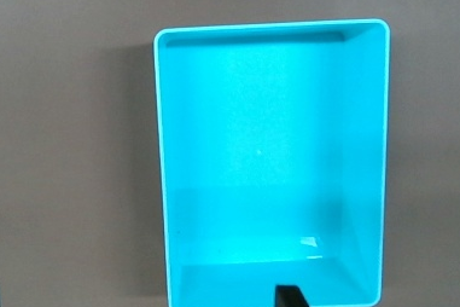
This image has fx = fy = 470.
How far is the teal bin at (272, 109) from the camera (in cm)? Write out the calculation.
Real span ~ 26.3 cm
Edges: (162, 172), (384, 162)
Span in the image = sqrt((384 - 162)**2 + (172 - 162)**2) = 222 px
Depth = focal length * real span / span in the image = 470 * 26.3 / 222 = 55.7 cm
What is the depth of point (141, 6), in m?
0.565
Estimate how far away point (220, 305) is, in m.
0.538
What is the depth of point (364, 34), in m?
0.520
